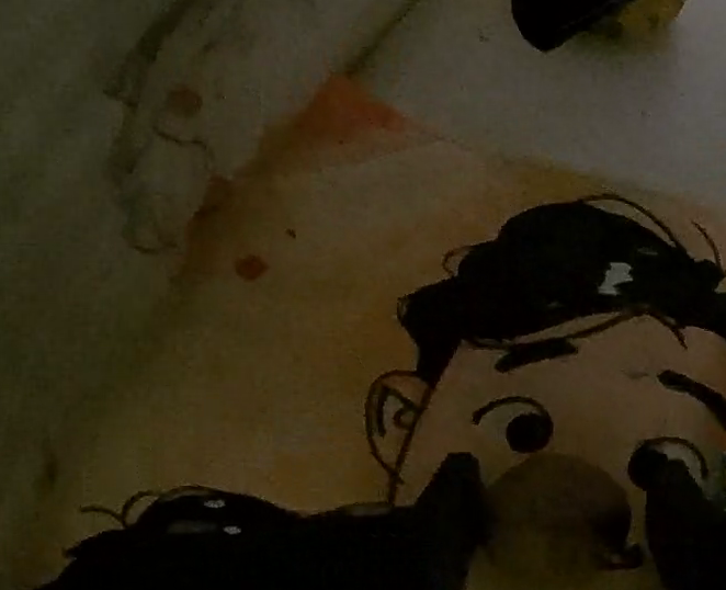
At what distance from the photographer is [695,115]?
0.727 feet

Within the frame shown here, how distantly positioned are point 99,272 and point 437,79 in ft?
0.444

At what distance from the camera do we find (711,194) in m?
0.205

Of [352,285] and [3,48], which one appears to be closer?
[3,48]

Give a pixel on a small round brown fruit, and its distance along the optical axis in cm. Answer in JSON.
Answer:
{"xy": [556, 510], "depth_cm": 16.1}

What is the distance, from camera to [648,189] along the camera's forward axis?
0.208 meters

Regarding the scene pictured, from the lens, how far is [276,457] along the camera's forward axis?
0.178 metres

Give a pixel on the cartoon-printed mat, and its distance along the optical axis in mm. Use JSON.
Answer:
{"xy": [337, 291], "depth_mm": 198}

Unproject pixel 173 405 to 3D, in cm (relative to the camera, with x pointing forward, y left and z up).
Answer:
(18.3, 4.4, -2.5)

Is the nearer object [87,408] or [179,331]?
[87,408]

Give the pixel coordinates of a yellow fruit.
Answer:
[655, 16]

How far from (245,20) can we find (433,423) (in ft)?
0.312

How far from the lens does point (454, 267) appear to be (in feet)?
0.660

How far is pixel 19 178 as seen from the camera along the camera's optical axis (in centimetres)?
10.8

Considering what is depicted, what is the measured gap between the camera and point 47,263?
122 mm

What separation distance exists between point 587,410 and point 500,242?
0.165 ft

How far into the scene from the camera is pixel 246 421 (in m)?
0.182

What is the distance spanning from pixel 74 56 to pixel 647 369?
140 millimetres

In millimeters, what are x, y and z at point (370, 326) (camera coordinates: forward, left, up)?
(193, -2, -7)

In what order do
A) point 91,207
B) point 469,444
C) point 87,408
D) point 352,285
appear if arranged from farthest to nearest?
point 352,285, point 469,444, point 87,408, point 91,207
